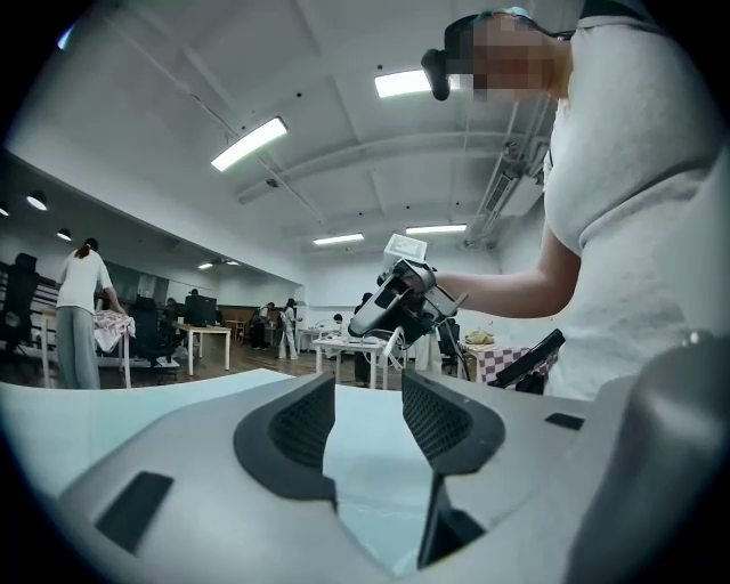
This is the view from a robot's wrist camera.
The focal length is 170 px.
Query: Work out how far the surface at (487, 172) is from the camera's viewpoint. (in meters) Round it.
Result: 2.27 meters.
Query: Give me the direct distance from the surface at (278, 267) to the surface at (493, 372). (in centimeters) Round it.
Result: 480 centimeters.
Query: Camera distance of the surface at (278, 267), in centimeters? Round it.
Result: 429 centimeters.
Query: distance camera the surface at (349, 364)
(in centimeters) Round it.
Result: 343 centimeters.
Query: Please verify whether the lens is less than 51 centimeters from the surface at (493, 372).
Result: No.
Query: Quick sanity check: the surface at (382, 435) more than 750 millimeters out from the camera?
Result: No.
